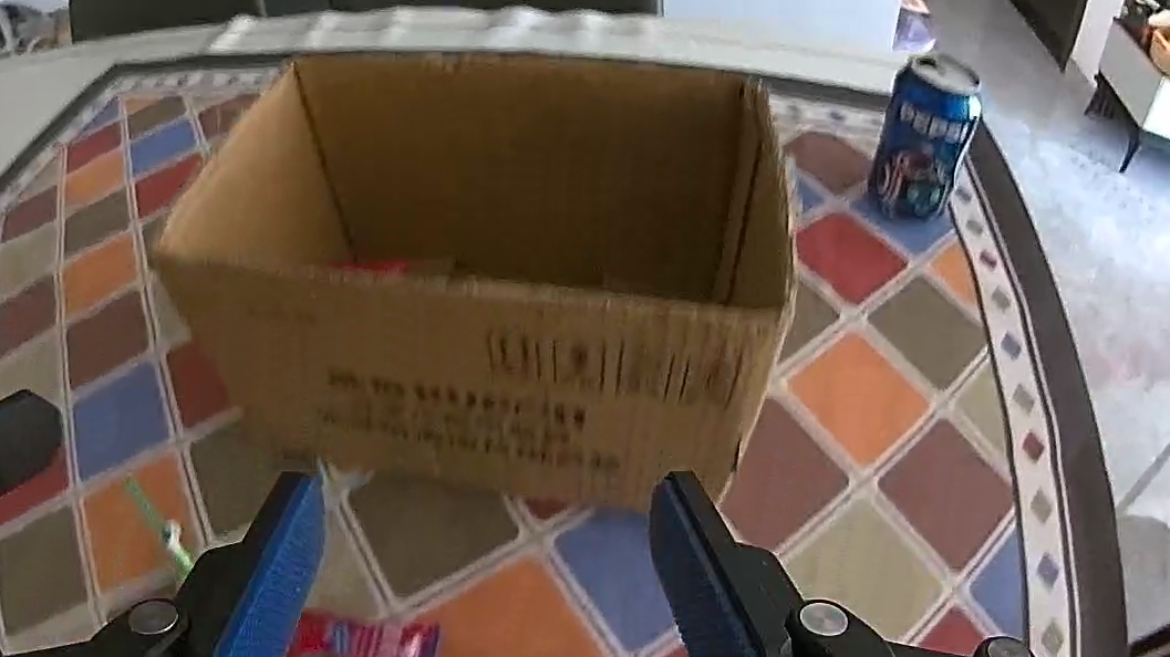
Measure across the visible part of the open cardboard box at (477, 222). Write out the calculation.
True size: about 20.0 cm
Edges: (458, 484), (490, 50)
Size in the image = sqrt((490 - 458)^2 + (484 - 50)^2) = 435 px
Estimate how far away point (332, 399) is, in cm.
27.9
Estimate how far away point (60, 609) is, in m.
0.290
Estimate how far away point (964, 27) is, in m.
2.092
